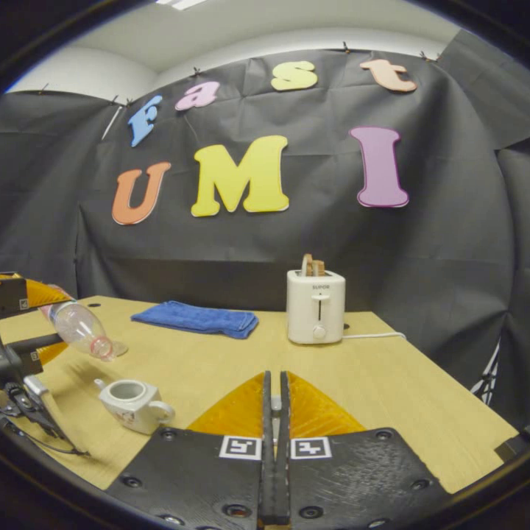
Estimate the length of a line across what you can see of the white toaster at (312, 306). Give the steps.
True size ~ 12.3 cm
Edges: (286, 306), (344, 306)
Apparent size = 344 - 286 = 58 px
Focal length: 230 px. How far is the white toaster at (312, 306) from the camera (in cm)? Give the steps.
Depth = focal length * true size / apparent size = 230 * 12.3 / 58 = 48.8 cm
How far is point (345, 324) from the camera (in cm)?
60.6
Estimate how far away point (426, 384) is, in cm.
27.3
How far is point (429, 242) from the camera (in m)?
0.571
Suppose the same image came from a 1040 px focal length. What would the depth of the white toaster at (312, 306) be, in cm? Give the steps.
Depth = focal length * true size / apparent size = 1040 * 12.3 / 58 = 220.6 cm
